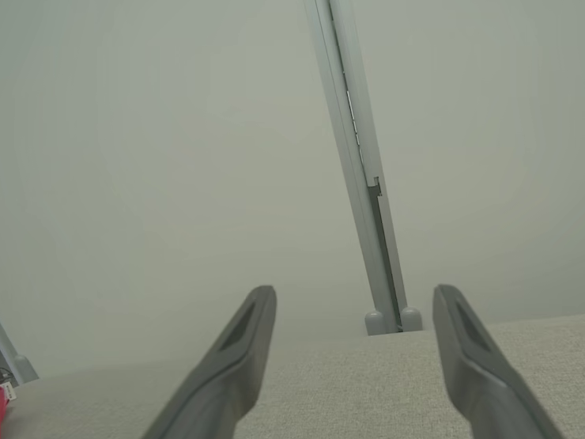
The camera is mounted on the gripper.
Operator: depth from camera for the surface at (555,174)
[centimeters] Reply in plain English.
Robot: Maybe 57.7 centimetres.
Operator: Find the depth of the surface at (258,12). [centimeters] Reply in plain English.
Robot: Its depth is about 67.4 centimetres.
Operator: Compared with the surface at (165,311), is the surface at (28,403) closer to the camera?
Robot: yep
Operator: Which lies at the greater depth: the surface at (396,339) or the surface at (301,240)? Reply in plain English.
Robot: The surface at (301,240) lies farther out.
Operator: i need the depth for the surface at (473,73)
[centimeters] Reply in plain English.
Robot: The surface at (473,73) sits about 58.8 centimetres away.
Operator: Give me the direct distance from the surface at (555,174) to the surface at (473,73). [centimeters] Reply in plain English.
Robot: Just about 20.7 centimetres.
